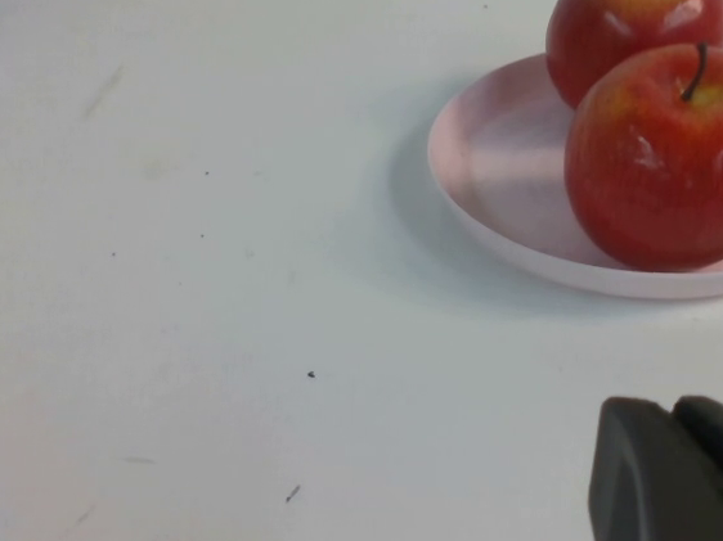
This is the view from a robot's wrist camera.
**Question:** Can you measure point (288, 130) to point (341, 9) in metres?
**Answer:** The straight-line distance between point (288, 130) and point (341, 9) is 0.155 metres.

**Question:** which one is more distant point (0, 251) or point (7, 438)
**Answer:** When point (0, 251) and point (7, 438) are compared by camera distance, the farther is point (0, 251).

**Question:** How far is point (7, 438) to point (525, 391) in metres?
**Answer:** Taking depth into account, point (7, 438) and point (525, 391) are 0.182 metres apart.

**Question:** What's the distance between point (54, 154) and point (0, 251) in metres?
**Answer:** The vector from point (54, 154) to point (0, 251) has a length of 0.080 metres.

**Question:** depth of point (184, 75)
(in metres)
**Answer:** From the viewpoint of this photo, point (184, 75) is 0.476 metres away.

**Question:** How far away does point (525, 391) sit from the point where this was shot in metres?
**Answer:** The distance from the camera to point (525, 391) is 0.272 metres.

